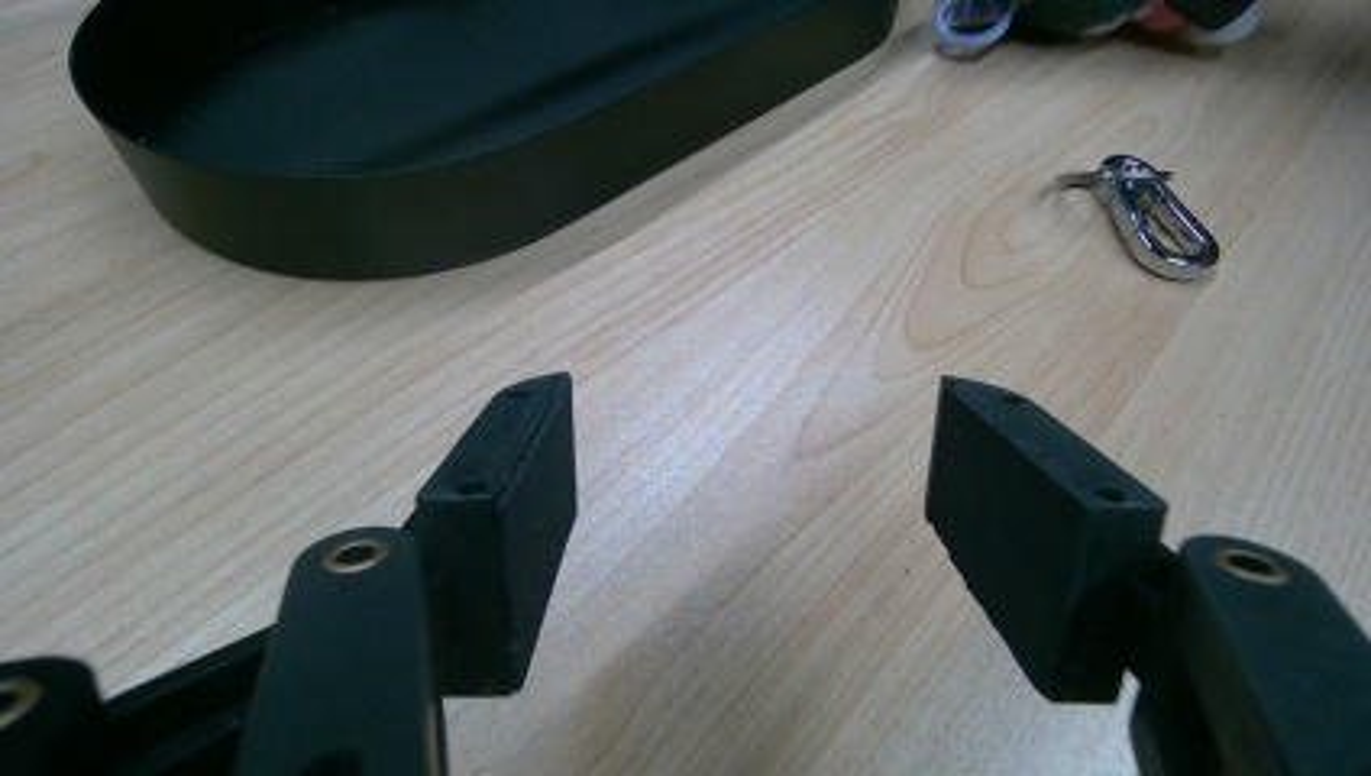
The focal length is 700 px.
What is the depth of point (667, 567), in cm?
13.4
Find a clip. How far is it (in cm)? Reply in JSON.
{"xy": [1152, 218], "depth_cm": 20.2}
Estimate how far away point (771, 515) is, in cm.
14.2
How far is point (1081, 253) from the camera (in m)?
0.198
